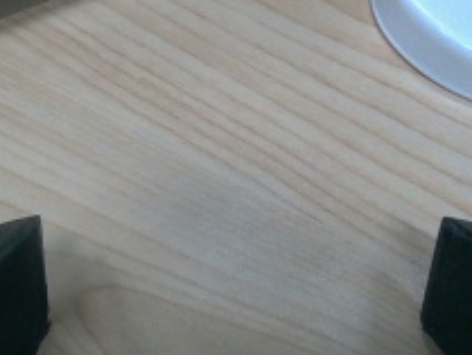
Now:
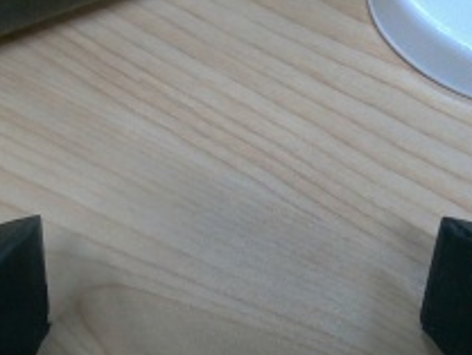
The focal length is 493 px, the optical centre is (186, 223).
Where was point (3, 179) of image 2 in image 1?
[2, 178]
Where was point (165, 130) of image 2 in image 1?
[167, 129]
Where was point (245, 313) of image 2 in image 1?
[245, 316]
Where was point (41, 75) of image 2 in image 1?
[41, 73]
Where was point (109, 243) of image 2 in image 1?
[109, 243]
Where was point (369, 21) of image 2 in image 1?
[372, 22]
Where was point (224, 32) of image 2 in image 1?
[226, 32]
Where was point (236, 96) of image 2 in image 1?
[237, 96]
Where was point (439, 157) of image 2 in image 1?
[441, 160]
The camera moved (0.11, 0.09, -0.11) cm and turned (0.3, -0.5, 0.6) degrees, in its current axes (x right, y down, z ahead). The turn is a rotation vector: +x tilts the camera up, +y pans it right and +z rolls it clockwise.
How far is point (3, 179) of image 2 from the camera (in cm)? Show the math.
In image 1: (2, 178)
Lens distortion: small
With the camera's turn undone = (2, 178) rotated by (-0.3, 0.5, -0.6) degrees = (7, 183)
Parallax in x = 7 - 3 = 4 px, too small to triangulate
Depth by eye ≈ 12.1 cm
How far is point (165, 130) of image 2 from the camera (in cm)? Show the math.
In image 1: (167, 129)
Lens distortion: small
With the camera's turn undone = (167, 129) rotated by (-0.3, 0.5, -0.6) degrees = (170, 132)
Parallax in x = 170 - 165 = 5 px, too small to triangulate
Depth by eye ≈ 12.7 cm
